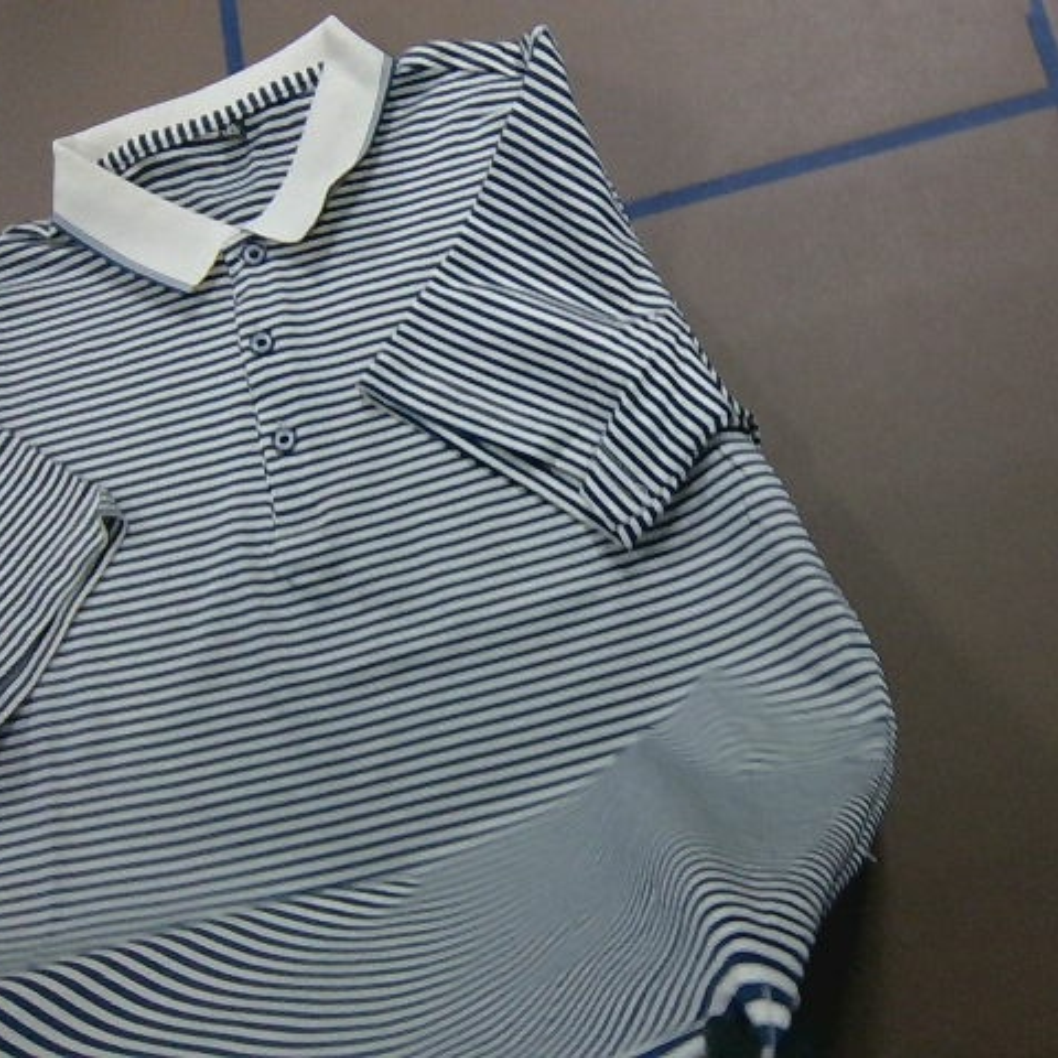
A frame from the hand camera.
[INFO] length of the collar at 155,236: 17 cm
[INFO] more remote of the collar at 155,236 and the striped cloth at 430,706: the collar
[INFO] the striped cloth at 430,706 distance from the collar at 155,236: 29 cm
